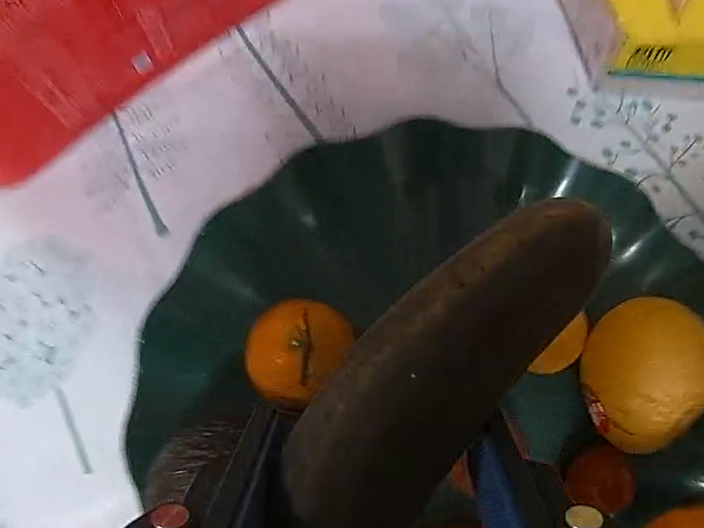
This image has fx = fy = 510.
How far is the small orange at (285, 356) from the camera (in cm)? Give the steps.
Real size ≈ 3.8 cm
Opposite edges: (257, 392), (327, 305)
Size in pixels = sqrt((327 - 257)^2 + (392 - 305)^2) = 112 px
Distance from the camera = focal length * real size / size in pixels = 510 * 3.8 / 112 = 17.3 cm
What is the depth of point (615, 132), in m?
0.224
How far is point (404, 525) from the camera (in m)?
0.095
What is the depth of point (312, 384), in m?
0.162
